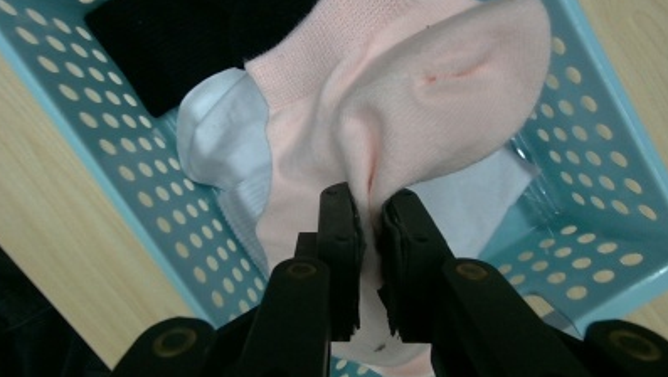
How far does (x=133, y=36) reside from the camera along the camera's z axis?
0.719 feet

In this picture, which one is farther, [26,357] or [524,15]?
[26,357]

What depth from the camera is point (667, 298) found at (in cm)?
24.7

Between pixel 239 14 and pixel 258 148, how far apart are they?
7.8 cm

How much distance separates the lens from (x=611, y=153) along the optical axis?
0.17m

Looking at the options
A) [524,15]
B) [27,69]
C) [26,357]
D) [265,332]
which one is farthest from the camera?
[26,357]

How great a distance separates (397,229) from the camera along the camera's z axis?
0.275 feet

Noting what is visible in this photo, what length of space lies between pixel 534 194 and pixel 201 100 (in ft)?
0.72

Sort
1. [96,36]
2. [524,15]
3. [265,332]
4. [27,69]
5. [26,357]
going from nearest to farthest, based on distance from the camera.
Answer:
[265,332] → [524,15] → [27,69] → [96,36] → [26,357]

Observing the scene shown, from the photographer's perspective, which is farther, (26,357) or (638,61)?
(26,357)

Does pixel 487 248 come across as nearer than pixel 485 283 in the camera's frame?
No

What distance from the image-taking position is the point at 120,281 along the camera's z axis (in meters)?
0.25

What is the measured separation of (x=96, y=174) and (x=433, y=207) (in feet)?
0.55

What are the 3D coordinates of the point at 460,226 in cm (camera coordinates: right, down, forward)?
(7.4, 2.2, 21.4)

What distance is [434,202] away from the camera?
0.683ft

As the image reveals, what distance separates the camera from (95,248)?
0.823ft

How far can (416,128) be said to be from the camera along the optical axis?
8.9 centimetres

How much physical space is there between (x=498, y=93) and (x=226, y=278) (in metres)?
0.16

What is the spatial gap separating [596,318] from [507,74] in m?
0.14

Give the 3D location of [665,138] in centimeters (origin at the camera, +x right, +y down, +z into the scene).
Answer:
(21.3, -3.2, 23.4)

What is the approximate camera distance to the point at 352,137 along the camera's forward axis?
0.09m

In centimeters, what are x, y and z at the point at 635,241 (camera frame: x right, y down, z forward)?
(15.2, 2.7, 18.2)
